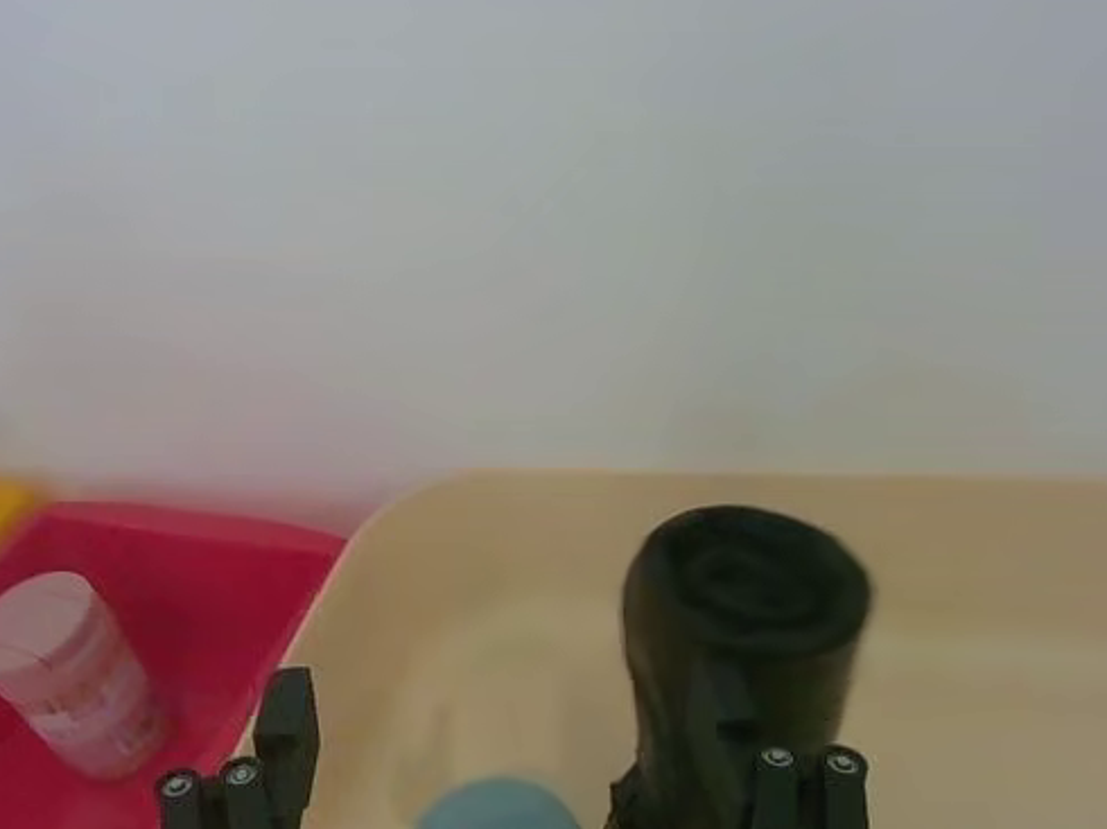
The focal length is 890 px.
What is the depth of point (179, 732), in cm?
37.9
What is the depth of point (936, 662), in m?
0.330
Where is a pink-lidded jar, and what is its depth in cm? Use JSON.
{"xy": [48, 644], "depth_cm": 32.1}
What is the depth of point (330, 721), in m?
0.324
